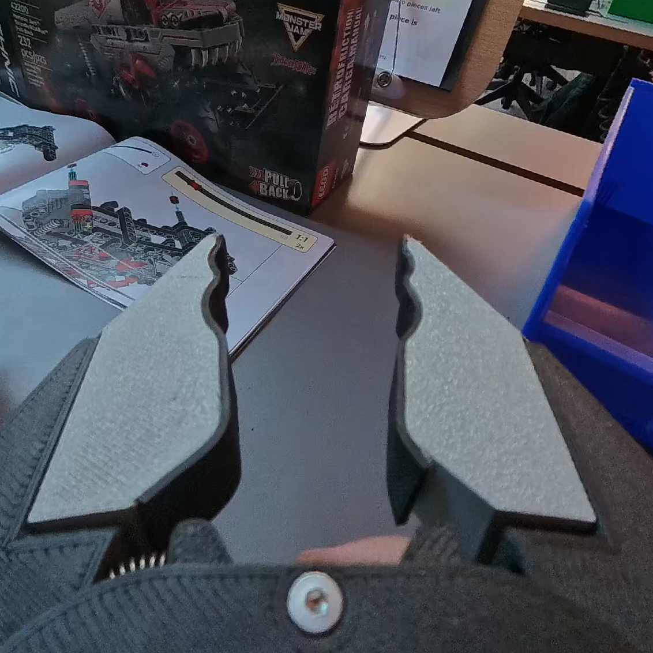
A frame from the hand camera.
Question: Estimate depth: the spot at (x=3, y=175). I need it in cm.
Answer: 28.5 centimeters.

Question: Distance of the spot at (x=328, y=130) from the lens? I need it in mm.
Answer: 291 millimeters.

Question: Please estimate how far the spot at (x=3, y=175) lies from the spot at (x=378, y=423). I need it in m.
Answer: 0.279 meters.

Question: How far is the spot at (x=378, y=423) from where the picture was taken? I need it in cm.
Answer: 22.0 centimeters.

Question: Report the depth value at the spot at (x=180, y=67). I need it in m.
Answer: 0.291 meters.

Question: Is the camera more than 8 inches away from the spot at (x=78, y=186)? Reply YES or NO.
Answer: YES.

